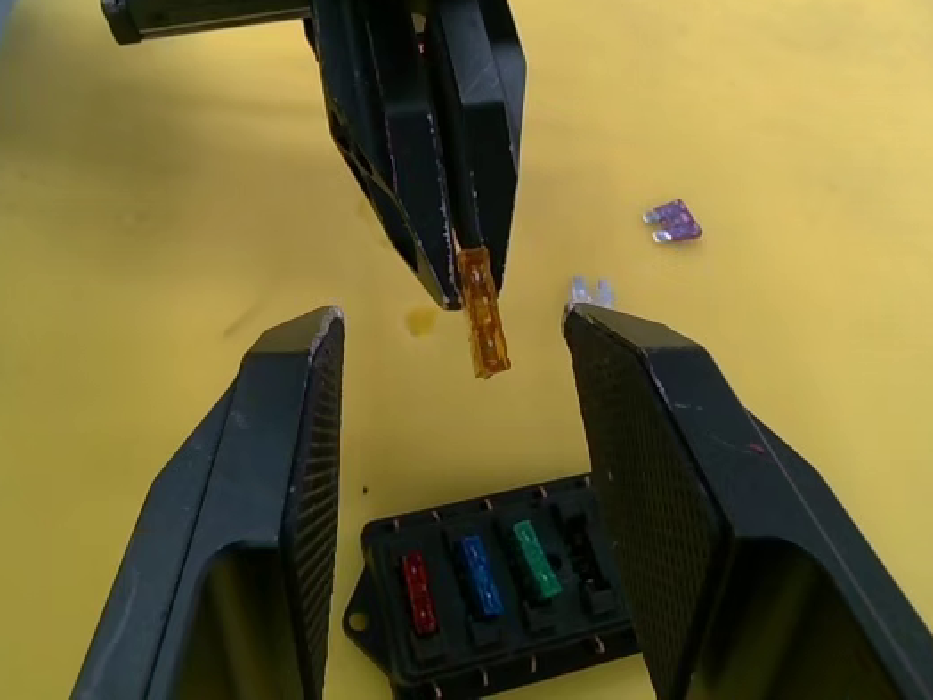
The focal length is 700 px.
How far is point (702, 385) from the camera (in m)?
0.07
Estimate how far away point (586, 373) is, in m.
0.10
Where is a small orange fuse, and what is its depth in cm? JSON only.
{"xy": [478, 289], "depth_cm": 10.8}
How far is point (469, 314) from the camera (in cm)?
10.9
